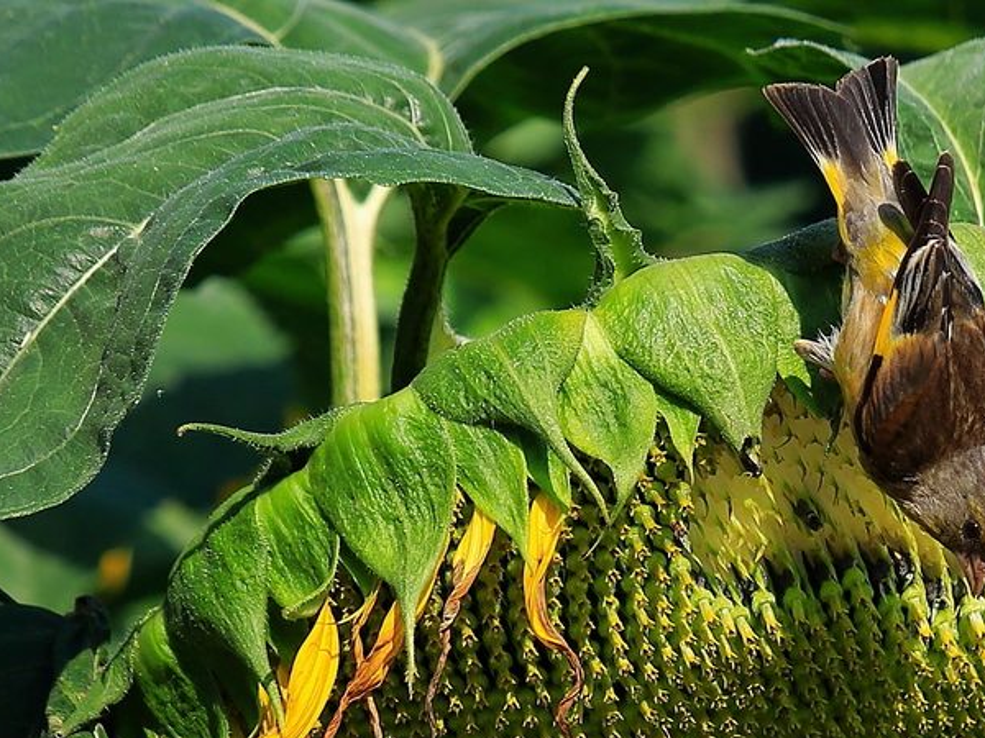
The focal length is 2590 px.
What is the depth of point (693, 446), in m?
0.632
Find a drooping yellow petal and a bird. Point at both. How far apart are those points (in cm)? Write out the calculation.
Drooping yellow petal: pixel (539, 594), depth ≈ 62.8 cm
Bird: pixel (907, 323), depth ≈ 68.6 cm
Gap across the image ≈ 11.5 cm
Depth gap = 68.6 − 62.8 = 5.8 cm
Straight-line distance = √(gap across the image² + depth gap²) = √(11.5² + 5.8²) = 12.9 cm
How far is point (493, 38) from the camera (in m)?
0.884
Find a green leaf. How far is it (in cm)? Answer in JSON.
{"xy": [388, 496], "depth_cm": 61.2}
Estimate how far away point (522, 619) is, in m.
0.642
